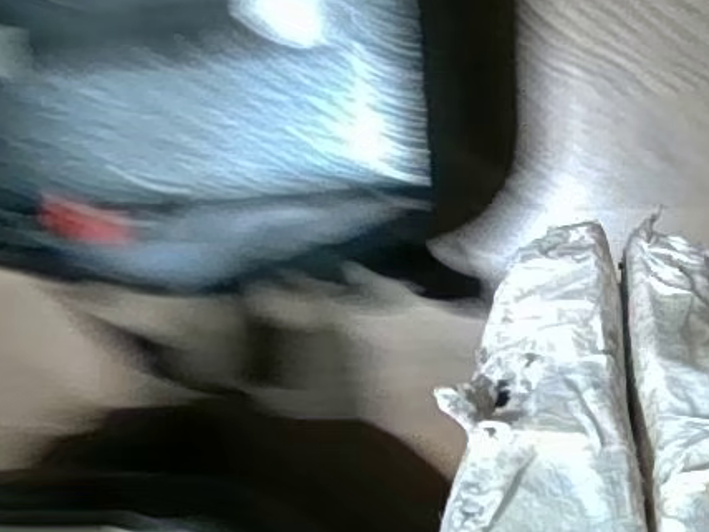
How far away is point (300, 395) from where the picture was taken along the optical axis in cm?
70.1

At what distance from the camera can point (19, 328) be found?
2.488 feet

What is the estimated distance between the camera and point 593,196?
0.635 m

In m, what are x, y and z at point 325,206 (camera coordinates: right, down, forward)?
(-0.011, -0.028, 0.521)

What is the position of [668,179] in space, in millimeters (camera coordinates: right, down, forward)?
(188, -52, 620)

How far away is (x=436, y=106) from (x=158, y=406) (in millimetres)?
330

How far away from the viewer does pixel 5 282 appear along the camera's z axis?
2.486 ft

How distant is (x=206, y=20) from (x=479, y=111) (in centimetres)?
14.2

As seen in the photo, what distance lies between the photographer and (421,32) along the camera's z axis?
0.499 meters

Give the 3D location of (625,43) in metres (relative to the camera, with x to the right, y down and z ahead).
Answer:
(0.161, -0.131, 0.621)

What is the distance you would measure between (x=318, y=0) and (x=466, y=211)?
12.8 centimetres

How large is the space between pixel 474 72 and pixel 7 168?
0.789 ft

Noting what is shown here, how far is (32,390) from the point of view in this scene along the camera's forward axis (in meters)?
0.760

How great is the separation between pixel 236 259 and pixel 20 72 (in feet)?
0.459

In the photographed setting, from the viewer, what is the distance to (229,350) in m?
0.714

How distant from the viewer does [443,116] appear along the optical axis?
50.7 centimetres

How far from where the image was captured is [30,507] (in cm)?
47.6
